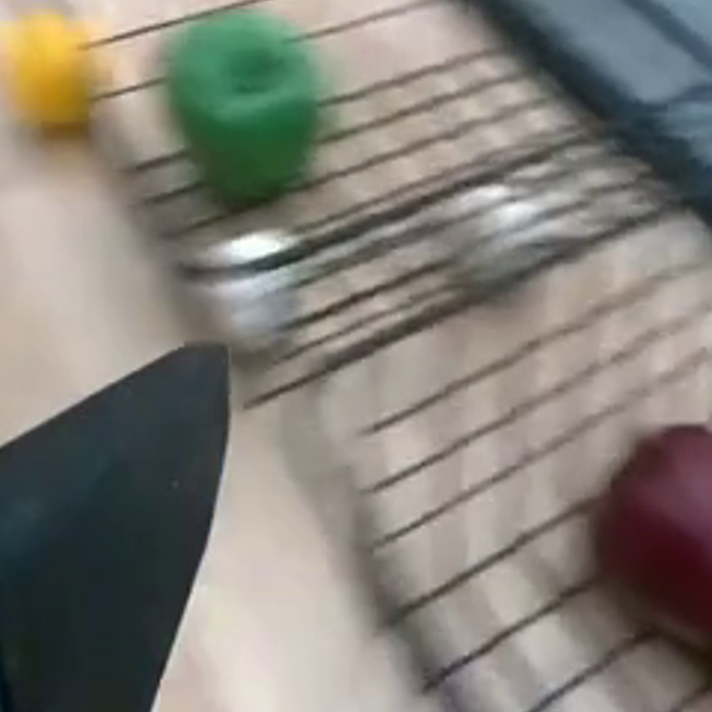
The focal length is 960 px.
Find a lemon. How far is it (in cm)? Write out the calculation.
Position in the image: (48, 69)
Endpoints: (31, 17), (68, 130)
Span in pixels = √((68 - 31)² + (130 - 17)²) = 119 px
Real span ≈ 5.8 cm
Distance = focal length · real span / span in pixels = 960 · 5.8 / 119 = 46.8 cm
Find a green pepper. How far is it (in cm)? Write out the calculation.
Position in the image: (238, 69)
Endpoints: (243, 13), (243, 203)
Span in pixels = 203 - 13 = 190 px
Real span ≈ 8.7 cm
Distance = focal length · real span / span in pixels = 960 · 8.7 / 190 = 44.0 cm
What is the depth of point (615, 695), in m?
0.33
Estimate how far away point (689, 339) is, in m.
0.44
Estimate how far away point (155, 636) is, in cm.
8.5
